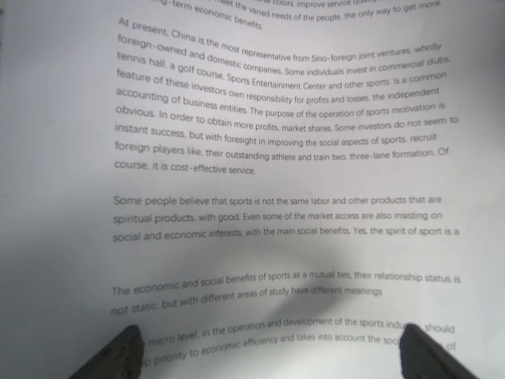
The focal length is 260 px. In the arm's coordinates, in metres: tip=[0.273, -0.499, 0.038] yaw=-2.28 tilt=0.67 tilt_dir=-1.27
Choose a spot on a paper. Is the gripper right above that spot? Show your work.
Paper: pixel (276, 161)
Spot straight below the gripper: (247, 319)
Error right in the picture ≈ 0.012 m
Error up in the picture ≈ 0.066 m
Picture right, in the arm's axes = (cos(yaw), sin(yaw)) = (cos(-2.28), sin(-2.28)) = (-0.651, -0.759)
Picture up, in the arm's axes = (-sin(yaw), cos(yaw)) = (0.759, -0.651)
Move = error right × picture right + error up × picture up = 0.012 × (-0.651, -0.759) + 0.066 × (0.759, -0.651) = (0.042, -0.052) m
New position = tip + move = (0.273, -0.499) + (0.042, -0.052) = (0.315, -0.551) m
Length of the move = √(0.042² + (-0.052)²) = 0.067 m
Lined up (within 0.02 m)? 0.067 ≥ 0.02, so no
